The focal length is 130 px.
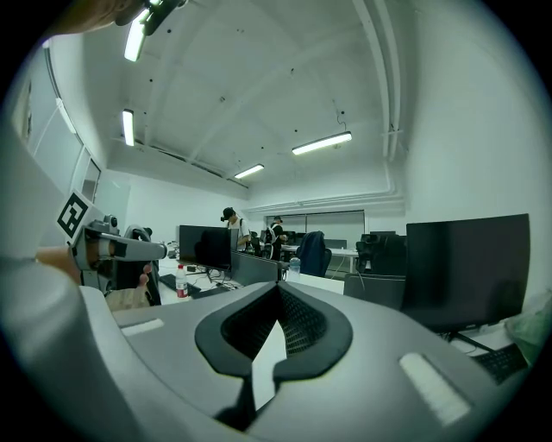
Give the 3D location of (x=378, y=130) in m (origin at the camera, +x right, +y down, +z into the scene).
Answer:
(2.106, -1.814, 1.995)

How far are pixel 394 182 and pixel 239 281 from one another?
3.49m

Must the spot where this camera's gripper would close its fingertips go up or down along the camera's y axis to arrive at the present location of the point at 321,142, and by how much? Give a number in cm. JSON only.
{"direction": "up", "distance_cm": 141.9}

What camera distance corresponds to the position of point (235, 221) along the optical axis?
2069mm

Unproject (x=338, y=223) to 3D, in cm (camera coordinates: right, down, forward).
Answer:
(174.9, 15.2, 349.8)

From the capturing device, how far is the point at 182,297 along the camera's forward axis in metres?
0.58

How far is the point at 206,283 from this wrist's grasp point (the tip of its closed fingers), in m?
1.08

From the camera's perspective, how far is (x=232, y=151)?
3.46m

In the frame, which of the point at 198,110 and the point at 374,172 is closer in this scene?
the point at 198,110

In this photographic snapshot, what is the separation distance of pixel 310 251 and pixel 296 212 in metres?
2.87

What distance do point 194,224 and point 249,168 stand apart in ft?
8.14

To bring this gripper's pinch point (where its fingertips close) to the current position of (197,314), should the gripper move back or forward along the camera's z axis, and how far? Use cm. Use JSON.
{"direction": "back", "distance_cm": 6.1}

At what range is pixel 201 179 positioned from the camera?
13.442ft

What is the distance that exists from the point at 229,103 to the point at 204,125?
1001mm

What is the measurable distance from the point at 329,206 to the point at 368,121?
227.2 centimetres

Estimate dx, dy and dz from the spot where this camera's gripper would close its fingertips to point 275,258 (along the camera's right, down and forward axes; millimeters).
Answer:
(-32, 963, 3047)

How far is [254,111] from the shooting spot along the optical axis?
7.133 ft

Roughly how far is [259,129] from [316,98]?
140.6 cm

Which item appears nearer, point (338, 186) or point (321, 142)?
point (321, 142)

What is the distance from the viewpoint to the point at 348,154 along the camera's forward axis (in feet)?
9.69

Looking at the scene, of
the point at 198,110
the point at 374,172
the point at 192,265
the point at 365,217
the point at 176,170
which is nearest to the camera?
the point at 192,265

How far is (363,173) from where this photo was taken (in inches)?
106.85

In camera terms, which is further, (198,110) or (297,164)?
(297,164)

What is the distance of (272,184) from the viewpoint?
15.286ft

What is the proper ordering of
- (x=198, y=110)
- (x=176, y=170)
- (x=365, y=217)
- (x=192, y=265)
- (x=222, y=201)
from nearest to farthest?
(x=192, y=265)
(x=198, y=110)
(x=365, y=217)
(x=176, y=170)
(x=222, y=201)

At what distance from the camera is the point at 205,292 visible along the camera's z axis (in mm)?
721

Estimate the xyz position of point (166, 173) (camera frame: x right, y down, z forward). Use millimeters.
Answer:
(-3401, -1344, 3154)
